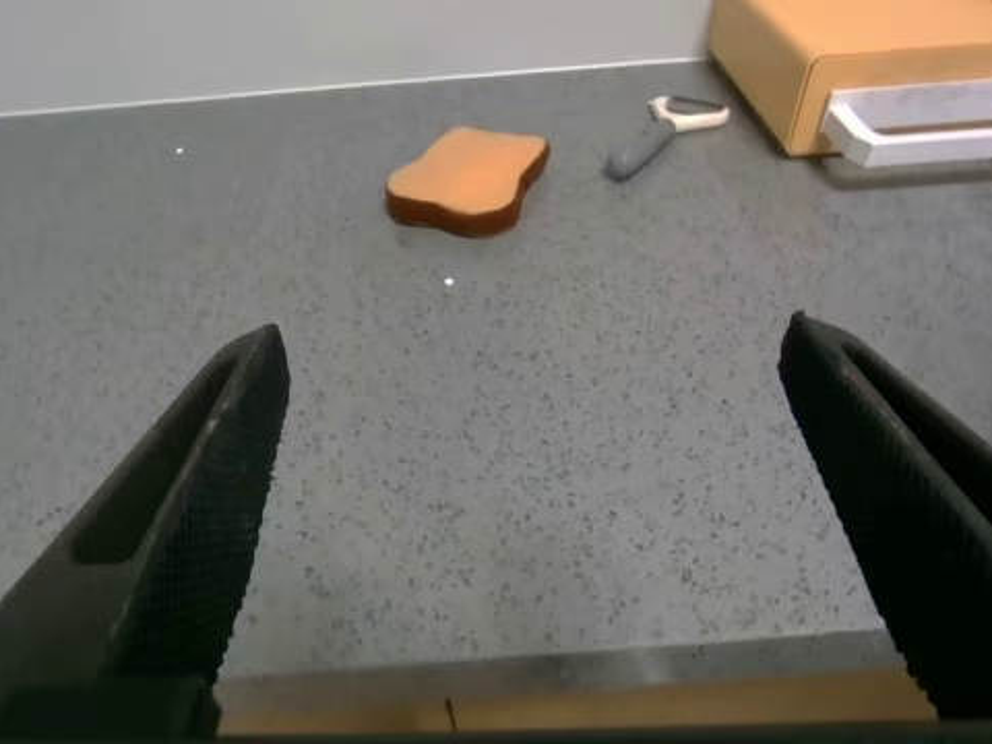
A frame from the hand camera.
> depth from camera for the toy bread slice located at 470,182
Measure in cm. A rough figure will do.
46
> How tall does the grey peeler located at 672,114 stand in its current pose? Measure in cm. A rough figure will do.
2
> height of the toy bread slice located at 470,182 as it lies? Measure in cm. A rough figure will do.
2
